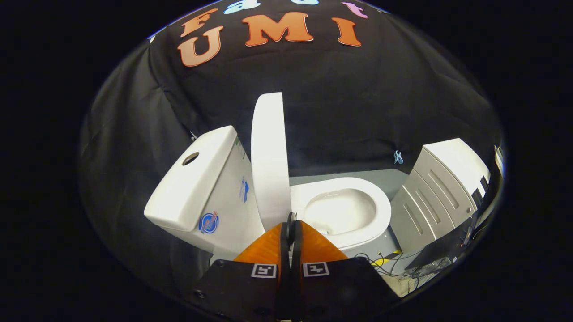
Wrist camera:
Operator: camera to the cistern near (197, 183) distance pls
(A) 8.9 inches
(B) 5.7 inches
(C) 13.9 inches
(D) 3.7 inches
Robot: A
Operator: camera to the spot at pixel (177, 191) distance pls
(A) 36.5 inches
(B) 13.5 inches
(C) 22.2 inches
(D) 8.2 inches
Robot: D
Operator: camera to the spot at pixel (236, 163) distance pls
(A) 8.1 inches
(B) 15.9 inches
Robot: B
Operator: camera to the spot at pixel (203, 80) distance pls
(A) 8.0 inches
(B) 4.6 inches
(C) 14.0 inches
(D) 24.4 inches
Robot: D
Operator: camera to the spot at pixel (285, 126) distance pls
(A) 36.7 inches
(B) 19.0 inches
Robot: A
Operator: camera to the spot at pixel (330, 108) distance pls
(A) 159.4 inches
(B) 32.6 inches
(C) 93.9 inches
(D) 55.3 inches
Robot: B
Operator: Measured from the camera, is the spot at pixel (352, 150) farther than the spot at pixel (339, 88)?
(A) Yes
(B) No
Robot: A
